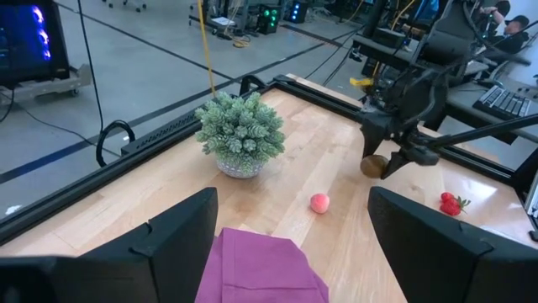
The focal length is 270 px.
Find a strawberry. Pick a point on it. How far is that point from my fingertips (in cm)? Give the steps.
Where the fingertips would meet: at (296, 201), depth ≈ 11.0 cm
Strawberry: at (452, 205), depth ≈ 54.4 cm
Forward = object depth − fingertip depth = 54.4 − 11.0 = 43.4 cm
Right of the fingertips ≈ 35.6 cm
Down from the fingertips ≈ 8.6 cm
Distance = √(forward² + right² + down²) = √(43.4² + 35.6² + 8.6²) = 56.8 cm
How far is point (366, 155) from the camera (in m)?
0.582
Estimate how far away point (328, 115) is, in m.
0.804
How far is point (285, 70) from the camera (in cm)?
352.9
